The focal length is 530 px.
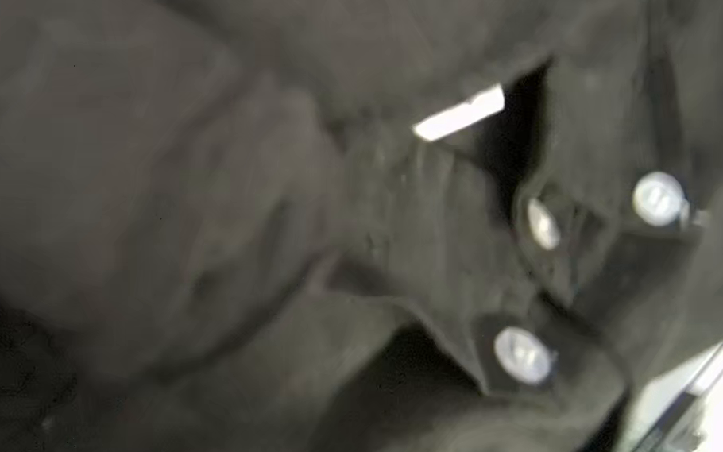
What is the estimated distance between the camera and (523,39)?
0.428ft

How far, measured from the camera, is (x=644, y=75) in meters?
0.193

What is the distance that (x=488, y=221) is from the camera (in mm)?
153

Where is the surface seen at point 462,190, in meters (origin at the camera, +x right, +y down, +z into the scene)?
(0.024, -0.009, 0.147)

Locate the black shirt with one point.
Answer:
(236, 91)

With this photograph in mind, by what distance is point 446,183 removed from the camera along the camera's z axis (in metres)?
0.142

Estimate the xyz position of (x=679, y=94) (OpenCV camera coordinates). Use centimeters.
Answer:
(10.0, -4.0, 19.8)

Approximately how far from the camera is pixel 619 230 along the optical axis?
186 millimetres

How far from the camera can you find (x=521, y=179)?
0.529 ft

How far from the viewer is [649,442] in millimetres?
381

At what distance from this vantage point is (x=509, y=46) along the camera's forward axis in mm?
128
